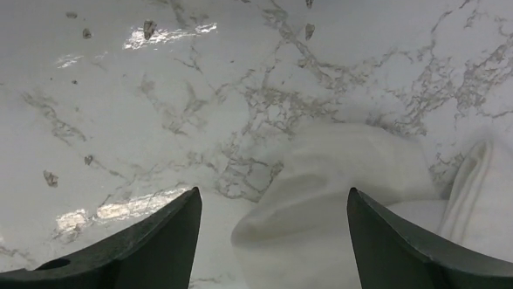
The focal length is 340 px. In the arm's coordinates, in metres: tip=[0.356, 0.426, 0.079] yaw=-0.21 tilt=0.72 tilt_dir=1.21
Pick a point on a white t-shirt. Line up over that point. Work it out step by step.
White t-shirt: pixel (331, 203)
Spot straight below the gripper: (260, 169)
Offset right in the image ≈ 0.041 m
Offset up in the image ≈ -0.018 m
Image right, in the arm's axes = (cos(yaw), sin(yaw)) = (cos(-0.21), sin(-0.21)) = (0.978, -0.208)
Image up, in the arm's axes = (-sin(yaw), cos(yaw)) = (0.208, 0.978)
Move = offset right × image right + offset up × image up = 0.041 × (0.978, -0.208) + (-0.018) × (0.208, 0.978) = (0.036, -0.026) m
Goal = tip + move = (0.356, 0.426) + (0.036, -0.026) = (0.392, 0.400) m
Length of the move = √(0.036² + (-0.026)²) = 0.044 m
Lined up before moving (within 0.02 m)? 0.044 ≥ 0.02, so no
